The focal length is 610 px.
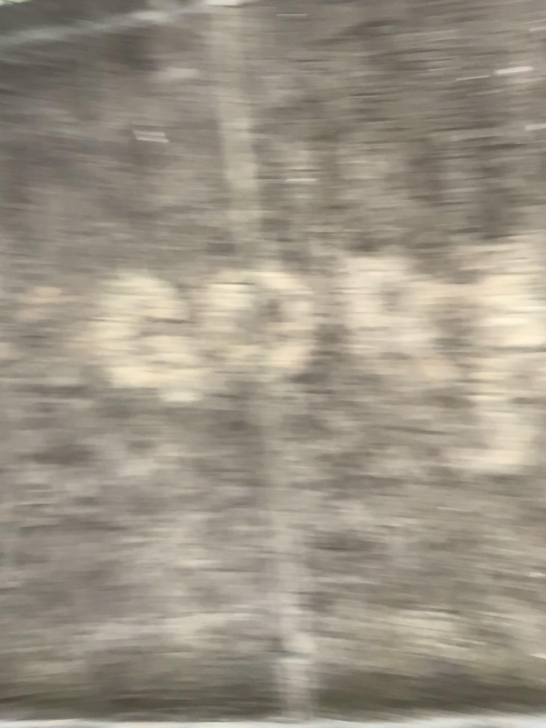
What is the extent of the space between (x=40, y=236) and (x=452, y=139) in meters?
1.38

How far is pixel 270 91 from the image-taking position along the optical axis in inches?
77.5

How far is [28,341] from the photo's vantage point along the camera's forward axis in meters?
2.04

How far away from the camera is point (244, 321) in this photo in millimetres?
1984

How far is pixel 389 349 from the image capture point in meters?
1.97

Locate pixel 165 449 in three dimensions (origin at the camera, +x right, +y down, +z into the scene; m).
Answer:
(-0.36, 0.29, 2.01)

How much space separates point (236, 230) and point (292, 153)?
307 millimetres

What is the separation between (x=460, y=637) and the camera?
197cm

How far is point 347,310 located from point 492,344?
48 centimetres

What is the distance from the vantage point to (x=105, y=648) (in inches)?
79.9

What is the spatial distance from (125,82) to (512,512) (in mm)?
1871

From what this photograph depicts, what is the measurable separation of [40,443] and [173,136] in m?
1.11

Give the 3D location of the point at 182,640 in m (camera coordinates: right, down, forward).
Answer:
(-0.30, 0.92, 2.01)

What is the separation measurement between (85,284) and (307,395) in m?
0.82

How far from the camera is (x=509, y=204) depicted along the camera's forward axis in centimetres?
195

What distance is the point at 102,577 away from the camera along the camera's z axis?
79.8 inches

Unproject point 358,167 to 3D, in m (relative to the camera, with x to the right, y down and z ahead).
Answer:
(0.27, -0.63, 1.97)

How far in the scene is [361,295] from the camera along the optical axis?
1.97 m
